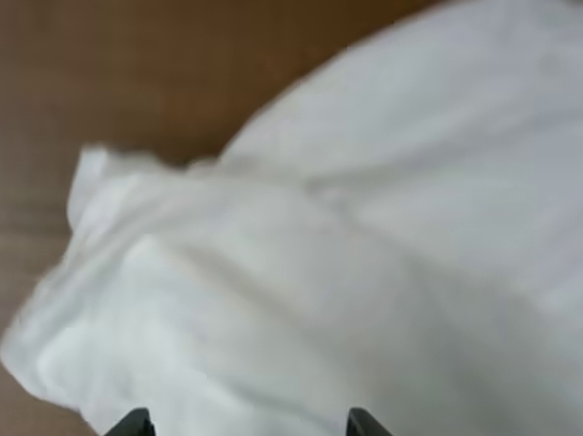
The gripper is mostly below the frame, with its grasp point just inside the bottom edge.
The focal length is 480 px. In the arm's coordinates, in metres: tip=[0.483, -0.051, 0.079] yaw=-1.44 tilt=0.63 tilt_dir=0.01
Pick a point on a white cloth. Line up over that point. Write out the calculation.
White cloth: pixel (371, 264)
Where the gripper would land: (232, 393)
Error right in the picture ≈ 0.056 m
Error up in the picture ≈ 0.050 m
Picture right, in the arm's axes = (cos(yaw), sin(yaw)) = (cos(-1.44), sin(-1.44)) = (0.130, -0.991)
Picture up, in the arm's axes = (-sin(yaw), cos(yaw)) = (0.991, 0.130)
Move = error right × picture right + error up × picture up = 0.056 × (0.130, -0.991) + 0.050 × (0.991, 0.130) = (0.057, -0.049) m
Goal = tip + move = (0.483, -0.051) + (0.057, -0.049) = (0.540, -0.100) m
Distance to move = √(0.057² + (-0.049)²) = 0.075 m
Lined up already (within 0.02 m)? 0.075 ≥ 0.02, so no
